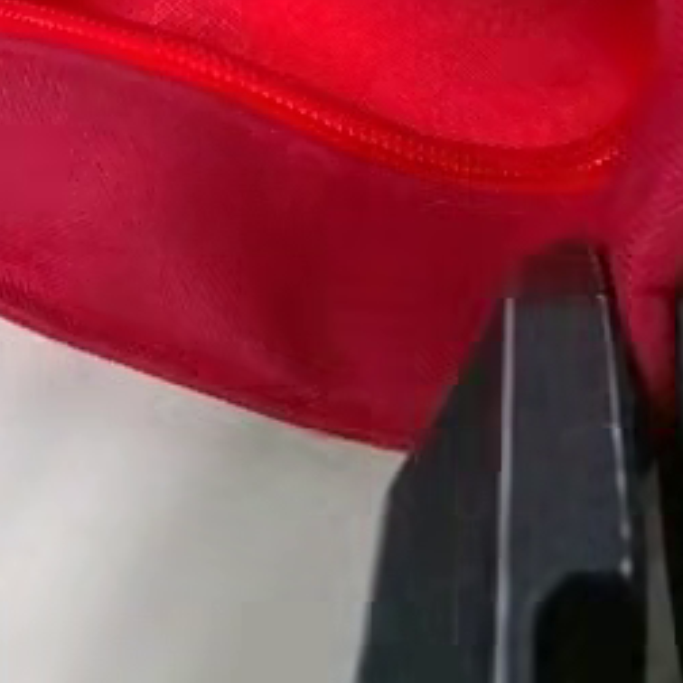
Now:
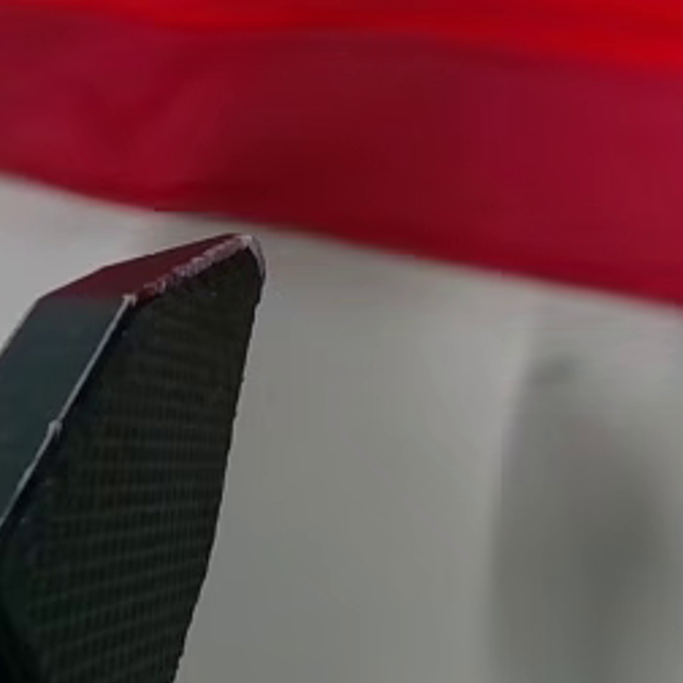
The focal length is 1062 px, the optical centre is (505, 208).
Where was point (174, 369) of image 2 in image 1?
on the gripper
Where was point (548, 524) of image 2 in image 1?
out of view
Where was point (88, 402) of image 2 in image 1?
on the gripper
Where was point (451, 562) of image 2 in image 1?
out of view
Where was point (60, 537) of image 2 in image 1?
on the gripper
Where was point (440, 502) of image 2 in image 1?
out of view
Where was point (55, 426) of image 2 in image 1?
on the gripper
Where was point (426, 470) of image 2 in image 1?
out of view
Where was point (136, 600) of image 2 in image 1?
on the gripper
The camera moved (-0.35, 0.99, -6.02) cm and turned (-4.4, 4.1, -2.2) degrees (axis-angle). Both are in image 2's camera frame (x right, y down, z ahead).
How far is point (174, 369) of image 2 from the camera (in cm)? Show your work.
Same point in image 1: it moves with the camera, so can't triangulate
Estimated depth: about 7.9 cm
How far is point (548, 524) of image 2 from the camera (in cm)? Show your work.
Same point in image 1: out of view, so can't triangulate
Estimated depth: about 13.0 cm
